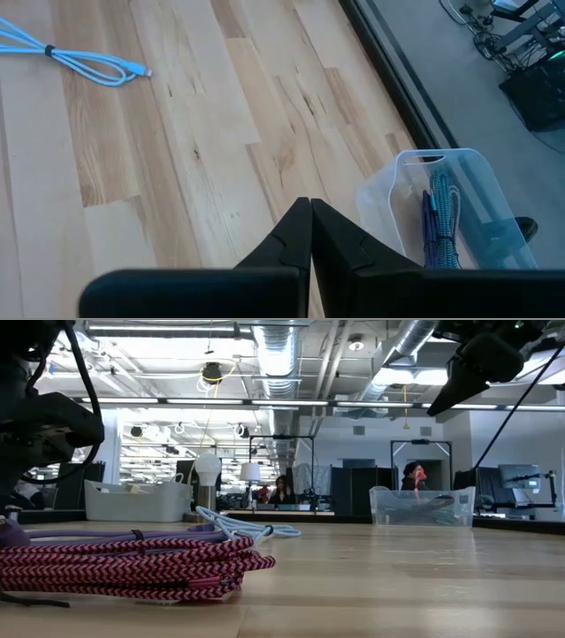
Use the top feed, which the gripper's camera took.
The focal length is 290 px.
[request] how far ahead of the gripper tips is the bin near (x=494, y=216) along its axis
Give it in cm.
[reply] about 19.2 centimetres
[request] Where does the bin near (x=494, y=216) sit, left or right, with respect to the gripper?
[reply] right
